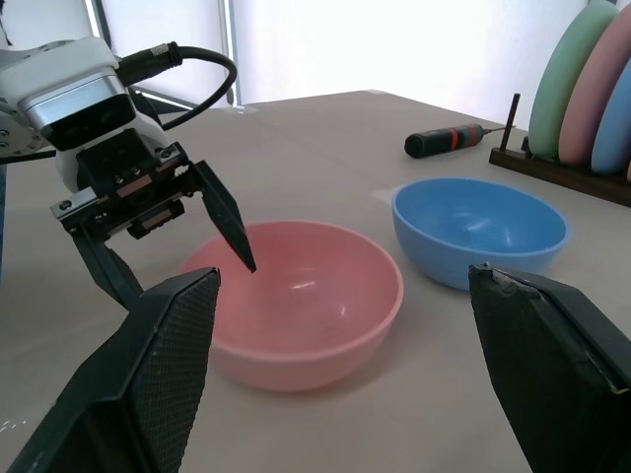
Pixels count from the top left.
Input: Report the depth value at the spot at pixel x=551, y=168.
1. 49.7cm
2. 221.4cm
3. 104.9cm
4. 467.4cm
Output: 1
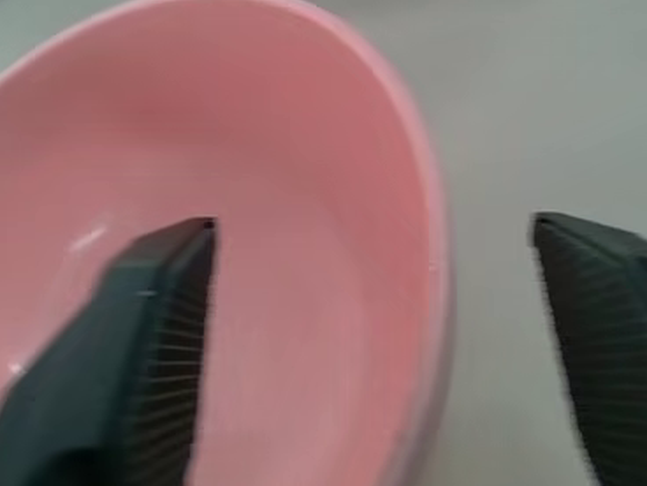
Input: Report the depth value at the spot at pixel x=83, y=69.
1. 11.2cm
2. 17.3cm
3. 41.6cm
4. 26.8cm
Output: 2
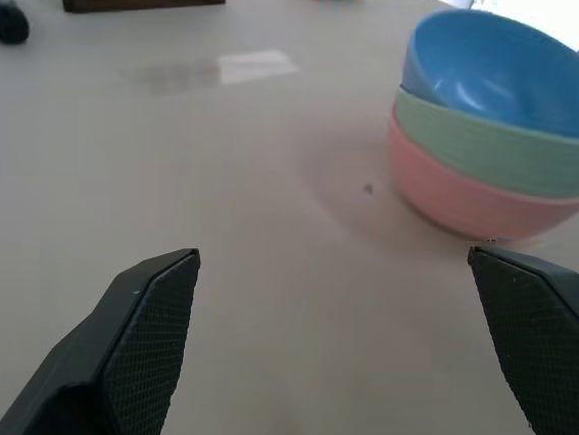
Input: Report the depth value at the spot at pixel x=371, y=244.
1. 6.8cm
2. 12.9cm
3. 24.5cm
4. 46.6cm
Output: 3
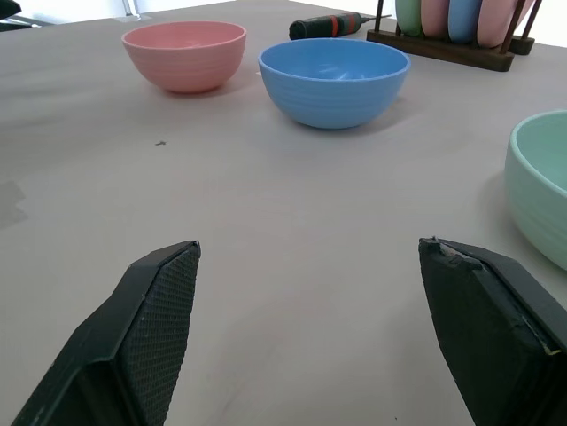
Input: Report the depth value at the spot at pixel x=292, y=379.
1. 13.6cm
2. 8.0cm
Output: 1
